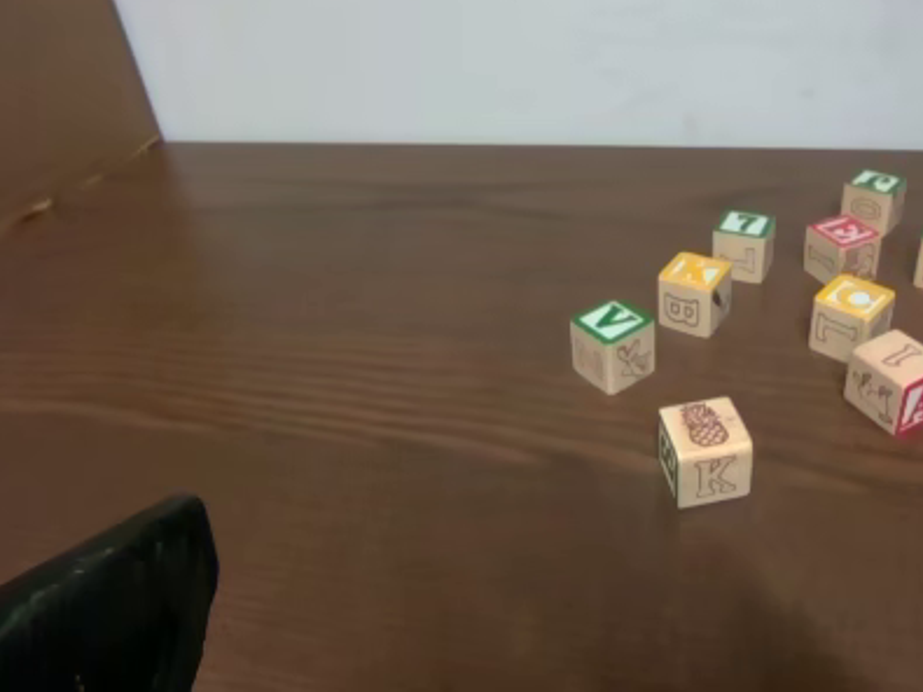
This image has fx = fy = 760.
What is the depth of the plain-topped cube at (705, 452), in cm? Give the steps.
Actual size ≈ 3.9 cm
Opposite edges: (696, 404), (715, 502)
Size in pixels = √((715 - 696)² + (502 - 404)²) = 100 px
Depth = focal length · actual size / size in pixels = 760 · 3.9 / 100 = 29.6 cm
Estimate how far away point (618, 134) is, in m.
0.629
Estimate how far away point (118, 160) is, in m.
0.670
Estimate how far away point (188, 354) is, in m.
0.417
